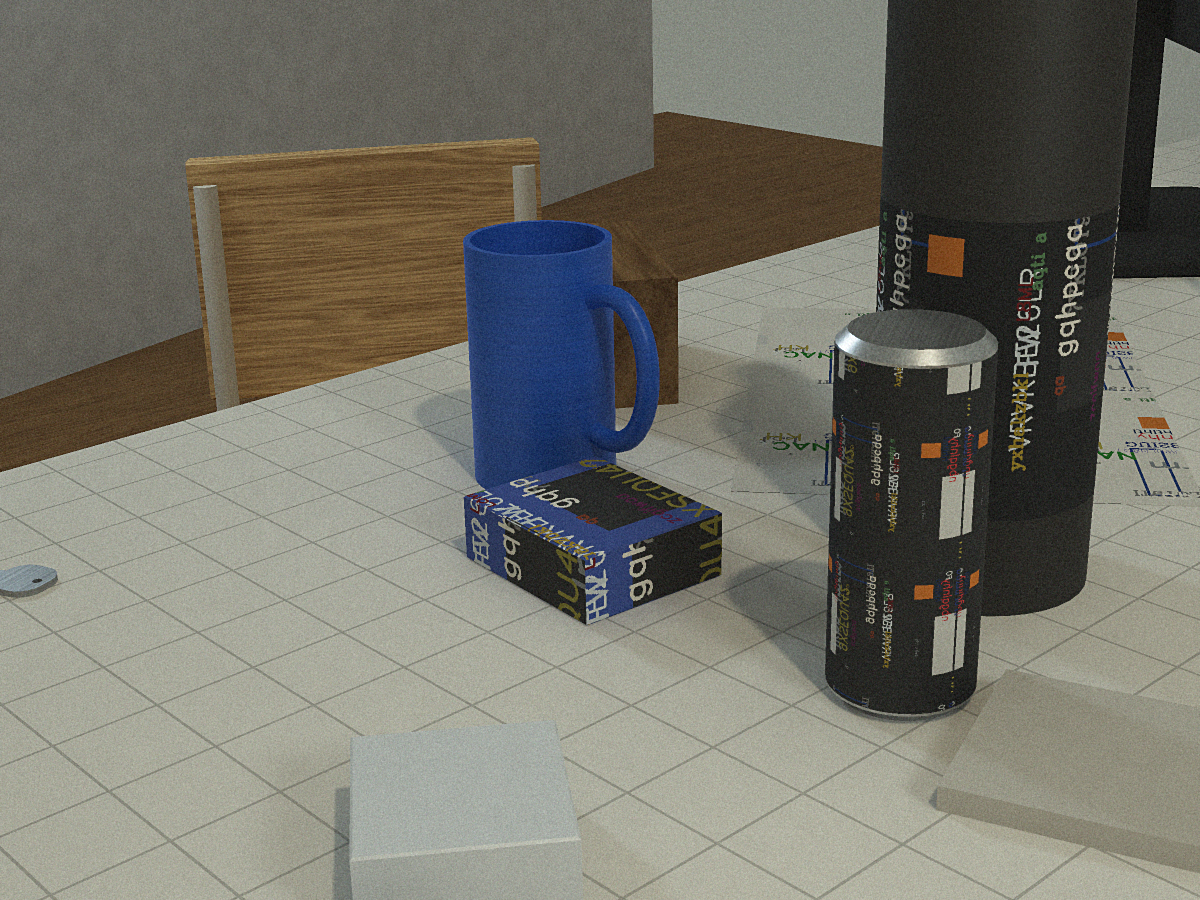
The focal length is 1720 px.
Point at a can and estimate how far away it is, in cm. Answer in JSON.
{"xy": [908, 511], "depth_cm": 56.1}
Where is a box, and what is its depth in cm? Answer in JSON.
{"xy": [463, 815], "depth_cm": 49.5}
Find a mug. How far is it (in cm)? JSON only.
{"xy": [549, 349], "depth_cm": 75.8}
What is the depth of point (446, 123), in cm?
500.2
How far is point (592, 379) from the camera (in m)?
0.773
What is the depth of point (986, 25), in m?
0.589
